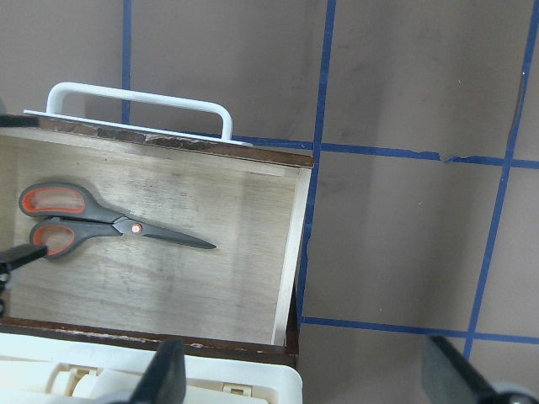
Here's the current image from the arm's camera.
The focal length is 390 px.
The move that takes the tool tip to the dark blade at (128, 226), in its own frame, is 15 centimeters to the left, 1 centimeter up and 22 centimeters forward.
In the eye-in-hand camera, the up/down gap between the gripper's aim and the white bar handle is 14 centimeters up.
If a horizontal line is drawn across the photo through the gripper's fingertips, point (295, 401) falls below it.
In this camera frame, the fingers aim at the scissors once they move up.
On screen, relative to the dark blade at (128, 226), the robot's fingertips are lower.
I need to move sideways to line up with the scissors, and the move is 20 centimeters to the left.
